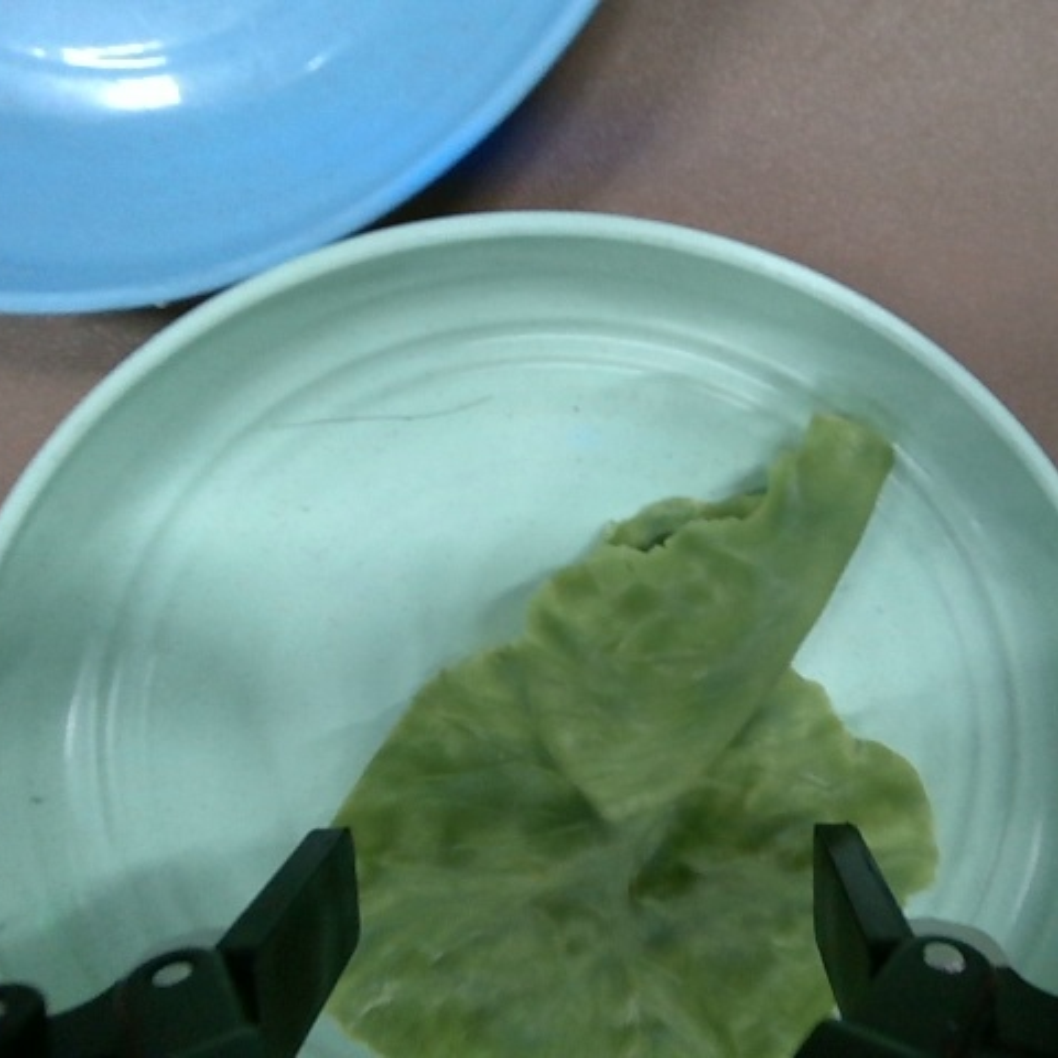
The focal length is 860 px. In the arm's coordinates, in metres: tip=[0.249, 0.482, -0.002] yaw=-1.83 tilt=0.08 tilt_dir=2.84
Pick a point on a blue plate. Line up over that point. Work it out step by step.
Blue plate: pixel (221, 111)
Where the gripper would land: (586, 842)
Error right in the image ≈ -0.057 m
Error up in the image ≈ 0.133 m
Image right, in the arm's axes = (cos(yaw), sin(yaw)) = (cos(-1.83), sin(-1.83)) = (-0.256, -0.967)
Image up, in the arm's axes = (-sin(yaw), cos(yaw)) = (0.967, -0.256)
Move = error right × image right + error up × image up = -0.057 × (-0.256, -0.967) + 0.133 × (0.967, -0.256) = (0.143, 0.021) m
New position = tip + move = (0.249, 0.482) + (0.143, 0.021) = (0.392, 0.503) m
Distance to move = √(0.143² + 0.021²) = 0.145 m
Lined up before moving (within 0.02 m)? 0.145 ≥ 0.02, so no
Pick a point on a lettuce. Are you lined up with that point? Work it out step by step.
Lettuce: pixel (640, 772)
Where the gripper would land: (586, 842)
Error right in the image ≈ 0.011 m
Error up in the image ≈ 0.021 m
Image right, in the arm's axes = (cos(yaw), sin(yaw)) = (cos(-1.83), sin(-1.83)) = (-0.256, -0.967)
Image up, in the arm's axes = (-sin(yaw), cos(yaw)) = (0.967, -0.256)
Move = error right × image right + error up × image up = 0.011 × (-0.256, -0.967) + 0.021 × (0.967, -0.256) = (0.017, -0.016) m
New position = tip + move = (0.249, 0.482) + (0.017, -0.016) = (0.266, 0.466) m
Distance to move = √(0.017² + (-0.016)²) = 0.023 m
Lined up (within 0.02 m)? 0.023 ≥ 0.02, so no
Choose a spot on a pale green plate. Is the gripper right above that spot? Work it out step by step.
Pale green plate: pixel (197, 439)
Where the gripper would land: (586, 842)
Error right in the image ≈ -0.060 m
Error up in the image ≈ 0.080 m
Image right, in the arm's axes = (cos(yaw), sin(yaw)) = (cos(-1.83), sin(-1.83)) = (-0.256, -0.967)
Image up, in the arm's axes = (-sin(yaw), cos(yaw)) = (0.967, -0.256)
Move = error right × image right + error up × image up = -0.060 × (-0.256, -0.967) + 0.080 × (0.967, -0.256) = (0.093, 0.038) m
New position = tip + move = (0.249, 0.482) + (0.093, 0.038) = (0.342, 0.520) m
Distance to move = √(0.093² + 0.038²) = 0.100 m
Lined up (within 0.02 m)? 0.100 ≥ 0.02, so no
